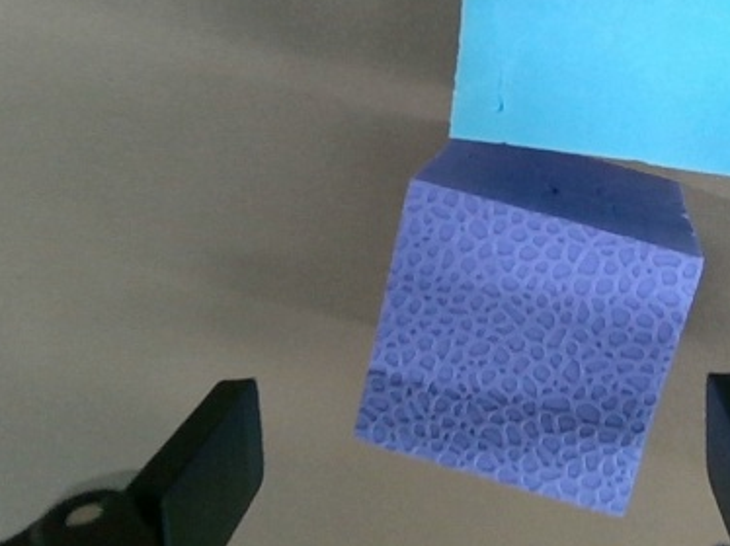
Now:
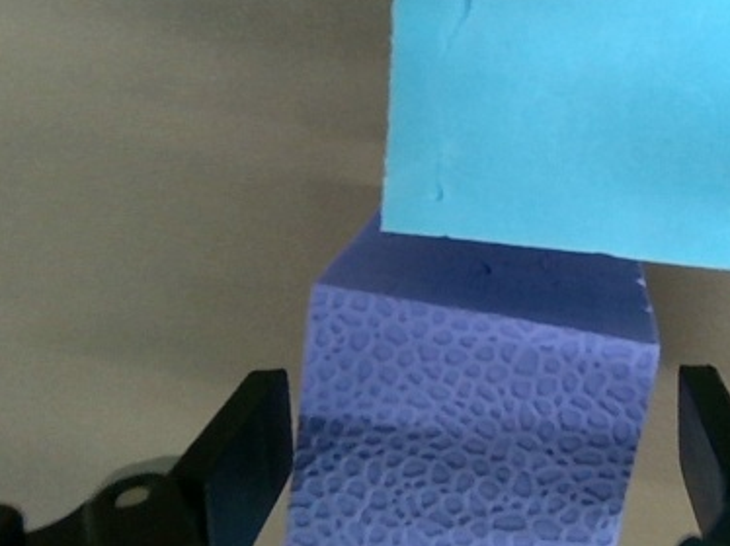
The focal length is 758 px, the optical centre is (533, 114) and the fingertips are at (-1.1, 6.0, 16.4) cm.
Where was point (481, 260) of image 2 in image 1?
[550, 182]
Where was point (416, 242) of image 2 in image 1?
[485, 152]
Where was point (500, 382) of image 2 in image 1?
[564, 279]
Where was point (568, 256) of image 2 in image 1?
[615, 174]
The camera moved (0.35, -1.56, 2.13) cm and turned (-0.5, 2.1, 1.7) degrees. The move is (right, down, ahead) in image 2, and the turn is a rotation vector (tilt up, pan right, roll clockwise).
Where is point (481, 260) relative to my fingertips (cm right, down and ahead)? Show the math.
Match in image 1: (550, 182)
Lens distortion: small
Corrected for the turn = (550, 182) rotated by (0.5, -2.1, -1.7) degrees = (524, 175)
Disparity in y = 175 - 260 = -85 px
Pixels from centre = 175 - 114 = 61 px
Depth = (focal length * move down - pixels from centre * move ahead) / disparity = (758 * (-1.56) - 61 * 2.13) / (-85) = (-1182.48 - 129.93) / (-85) = -1312.41 / (-85) = 15.4 cm
Right of the camera = (x - centre x) * depth / focal length = (481 - 533) * 15.4 / 758 = -1.1 cm
Down from the camera = (y - centre y) * depth / focal length = (260 - 114) * 15.4 / 758 = 3.0 cm
From the fingertips = (right, down, depth) - fingertips = (-1.1, 3.0, 15.4) - (-1.1, 6.0, 16.4) = (0.0, -3.0, -1.0) cm
Is that point where the fingertips would close? no
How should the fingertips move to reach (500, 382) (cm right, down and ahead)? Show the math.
Match in image 1: (564, 279)
Lens distortion: small
Corrected for the turn = (564, 279) rotated by (0.5, -2.1, -1.7) degrees = (541, 271)
Disparity in y = 271 - 382 = -111 px
Pixels from centre = 271 - 114 = 157 px
Depth = (focal length * move down - pixels from centre * move ahead) / disparity = (758 * (-1.56) - 157 * 2.13) / (-111) = (-1182.48 - 334.41) / (-111) = -1516.89 / (-111) = 13.7 cm
Right of the camera = (x - centre x) * depth / focal length = (500 - 533) * 13.7 / 758 = -0.6 cm
Down from the camera = (y - centre y) * depth / focal length = (382 - 114) * 13.7 / 758 = 4.8 cm
From the fingertips = (right, down, depth) - fingertips = (-0.6, 4.8, 13.7) - (-1.1, 6.0, 16.4) = (0.5, -1.2, -2.7) cm
Is that point where the fingertips would close? maybe
